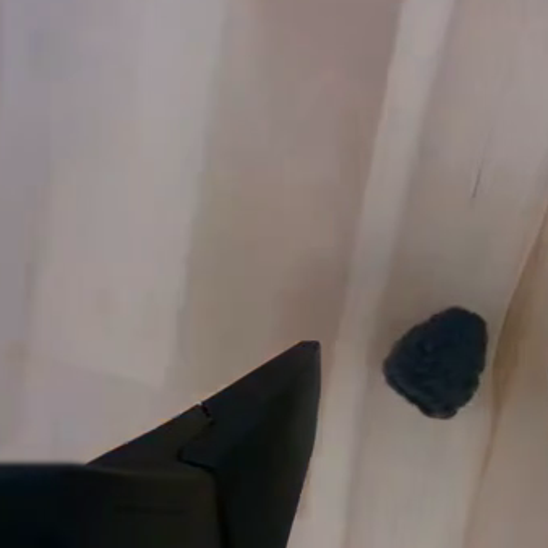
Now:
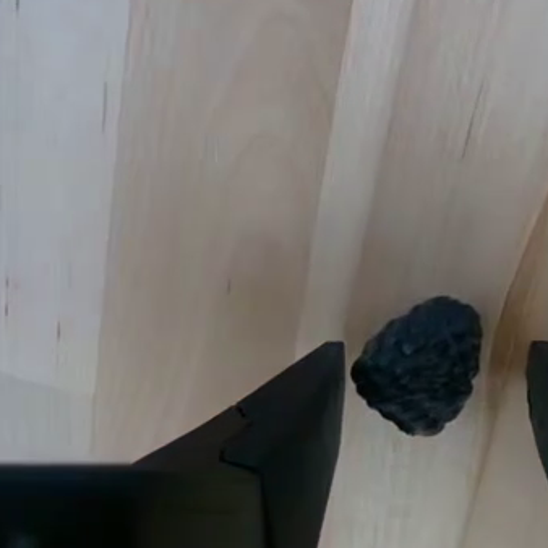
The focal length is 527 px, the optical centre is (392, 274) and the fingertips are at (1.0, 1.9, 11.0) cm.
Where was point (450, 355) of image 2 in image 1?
[461, 354]
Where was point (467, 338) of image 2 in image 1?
[475, 340]
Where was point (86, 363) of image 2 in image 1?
[159, 361]
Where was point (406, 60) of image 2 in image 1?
[428, 122]
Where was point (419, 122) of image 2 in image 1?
[437, 170]
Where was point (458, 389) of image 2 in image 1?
[468, 380]
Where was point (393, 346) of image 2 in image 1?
[415, 345]
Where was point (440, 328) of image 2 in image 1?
[453, 332]
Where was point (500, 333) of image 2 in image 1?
[503, 337]
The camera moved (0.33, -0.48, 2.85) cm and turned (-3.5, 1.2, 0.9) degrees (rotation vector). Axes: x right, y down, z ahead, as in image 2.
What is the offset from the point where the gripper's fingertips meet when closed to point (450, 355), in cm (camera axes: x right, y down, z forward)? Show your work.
In image 1: (461, 354)
Lens distortion: small
Corrected for the turn = (461, 354) rotated by (3.5, -1.2, -0.9) degrees = (450, 320)
Parallax in y = 320 - 355 = -35 px
Pixels from centre = 320 - 274 = 46 px
Depth = (focal length × move down - pixels from centre × move ahead) / parallax = (527 × (-0.48) - 46 × 2.85) / (-35) = (-252.96 - 131.1) / (-35) = -384.06 / (-35) = 11.0 cm
Right of the camera = (x - centre x) × depth / focal length = (450 - 392) × 11.0 / 527 = 1.2 cm
Down from the camera = (y - centre y) × depth / focal length = (355 - 274) × 11.0 / 527 = 1.7 cm
From the fingertips = (right, down, depth) - fingertips = (1.2, 1.7, 11.0) - (1.0, 1.9, 11.0) = (0.2, -0.2, 0.0) cm
Between the fingers? yes
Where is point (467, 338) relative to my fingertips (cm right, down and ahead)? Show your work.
In image 1: (475, 340)
Lens distortion: small
Corrected for the turn = (475, 340) rotated by (3.5, -1.2, -0.9) degrees = (464, 306)
Parallax in y = 306 - 338 = -32 px
Pixels from centre = 306 - 274 = 32 px
Depth = (focal length × move down - pixels from centre × move ahead) / parallax = (527 × (-0.48) - 32 × 2.85) / (-32) = (-252.96 - 91.2) / (-32) = -344.16 / (-32) = 10.8 cm
Right of the camera = (x - centre x) × depth / focal length = (467 - 392) × 10.8 / 527 = 1.5 cm
Down from the camera = (y - centre y) × depth / focal length = (338 - 274) × 10.8 / 527 = 1.3 cm
From the fingertips = (right, down, depth) - fingertips = (1.5, 1.3, 10.8) - (1.0, 1.9, 11.0) = (0.5, -0.6, -0.2) cm
Between the fingers? yes
